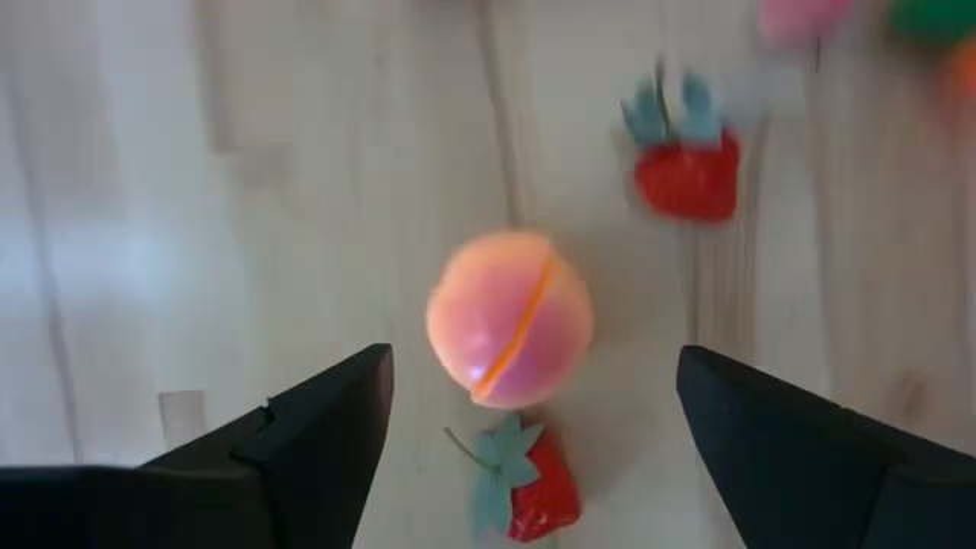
Along the camera's viewing axis, the pink-orange round fruit located at (510, 310) is 141 millimeters out.
The pink-orange round fruit located at (510, 310) has a width of 49 millimeters.
